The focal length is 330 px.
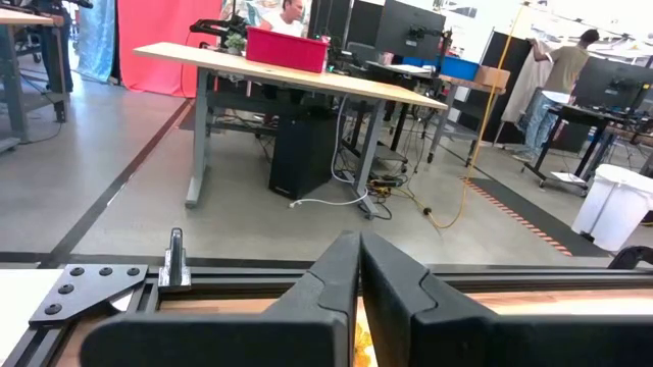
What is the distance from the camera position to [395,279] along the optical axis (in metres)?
0.07

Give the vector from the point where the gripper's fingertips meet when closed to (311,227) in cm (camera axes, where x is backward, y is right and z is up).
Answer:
(-199.2, -12.2, -24.2)

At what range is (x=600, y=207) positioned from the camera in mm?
2732

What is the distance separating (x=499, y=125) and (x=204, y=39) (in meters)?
4.13

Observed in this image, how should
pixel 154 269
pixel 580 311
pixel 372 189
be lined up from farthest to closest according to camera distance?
1. pixel 372 189
2. pixel 580 311
3. pixel 154 269

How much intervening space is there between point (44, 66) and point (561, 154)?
20.493ft

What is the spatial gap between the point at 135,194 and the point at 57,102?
57.84 inches

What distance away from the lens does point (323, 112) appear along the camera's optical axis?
2410 mm

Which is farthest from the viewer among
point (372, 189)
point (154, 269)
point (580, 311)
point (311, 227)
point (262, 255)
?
point (372, 189)

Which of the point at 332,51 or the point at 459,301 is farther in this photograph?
the point at 332,51

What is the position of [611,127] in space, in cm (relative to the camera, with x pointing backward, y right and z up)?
(-387.5, 334.9, 69.8)

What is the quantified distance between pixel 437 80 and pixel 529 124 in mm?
2142

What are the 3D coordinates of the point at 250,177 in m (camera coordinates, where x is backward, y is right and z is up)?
(-2.568, -0.612, 0.068)

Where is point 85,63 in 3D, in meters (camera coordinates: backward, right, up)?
(-4.286, -3.202, 1.615)

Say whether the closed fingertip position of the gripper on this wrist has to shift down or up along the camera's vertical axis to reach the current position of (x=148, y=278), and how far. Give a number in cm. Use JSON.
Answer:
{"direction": "down", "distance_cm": 5.8}

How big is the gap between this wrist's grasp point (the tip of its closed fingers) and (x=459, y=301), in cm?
5.0

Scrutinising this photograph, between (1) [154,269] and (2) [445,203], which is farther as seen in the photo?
(2) [445,203]

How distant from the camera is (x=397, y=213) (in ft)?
8.35

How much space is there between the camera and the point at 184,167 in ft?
8.18

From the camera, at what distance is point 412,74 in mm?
2853

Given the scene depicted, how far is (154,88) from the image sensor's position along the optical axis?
4.32 m

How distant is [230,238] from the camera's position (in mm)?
1825

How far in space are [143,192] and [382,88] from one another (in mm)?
1708

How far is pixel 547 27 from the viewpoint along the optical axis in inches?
173.27

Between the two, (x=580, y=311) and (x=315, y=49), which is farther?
(x=315, y=49)

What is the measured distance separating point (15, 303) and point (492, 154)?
17.709 feet

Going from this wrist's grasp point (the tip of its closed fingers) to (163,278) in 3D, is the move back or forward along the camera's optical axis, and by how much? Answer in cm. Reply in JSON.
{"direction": "forward", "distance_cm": 16.3}
